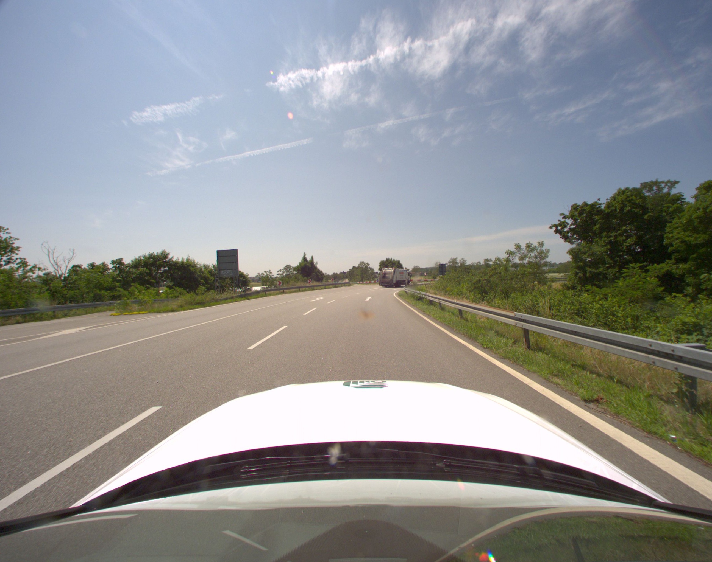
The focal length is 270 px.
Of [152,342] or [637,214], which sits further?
[637,214]

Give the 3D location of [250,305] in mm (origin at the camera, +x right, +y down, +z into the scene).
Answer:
(-7370, 1706, 17702)

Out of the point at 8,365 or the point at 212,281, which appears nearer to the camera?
the point at 8,365

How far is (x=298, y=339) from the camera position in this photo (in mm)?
7008

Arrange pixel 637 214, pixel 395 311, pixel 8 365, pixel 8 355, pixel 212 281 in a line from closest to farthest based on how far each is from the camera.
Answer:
pixel 8 365, pixel 8 355, pixel 395 311, pixel 637 214, pixel 212 281

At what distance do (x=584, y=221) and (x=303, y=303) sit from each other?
40204 millimetres

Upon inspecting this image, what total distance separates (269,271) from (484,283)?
38.7 meters

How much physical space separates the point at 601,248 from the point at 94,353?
41.7 metres

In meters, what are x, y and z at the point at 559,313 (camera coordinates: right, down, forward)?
(6.79, 1.15, 9.11)

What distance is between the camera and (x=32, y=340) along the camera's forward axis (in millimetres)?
8097

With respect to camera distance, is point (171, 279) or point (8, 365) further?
point (171, 279)

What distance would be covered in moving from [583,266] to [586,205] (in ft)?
35.6

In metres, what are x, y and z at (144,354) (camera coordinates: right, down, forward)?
(-4.63, 1.58, 5.69)

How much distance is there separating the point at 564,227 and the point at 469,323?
135 feet

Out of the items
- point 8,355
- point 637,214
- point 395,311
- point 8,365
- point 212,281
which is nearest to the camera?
point 8,365

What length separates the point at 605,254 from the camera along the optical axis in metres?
34.3

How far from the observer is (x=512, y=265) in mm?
17290

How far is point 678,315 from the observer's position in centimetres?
618

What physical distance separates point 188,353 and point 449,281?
34287mm

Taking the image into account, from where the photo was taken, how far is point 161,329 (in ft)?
28.7

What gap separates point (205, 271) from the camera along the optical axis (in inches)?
1710

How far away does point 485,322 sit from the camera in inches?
353

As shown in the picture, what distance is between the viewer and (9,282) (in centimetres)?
1480
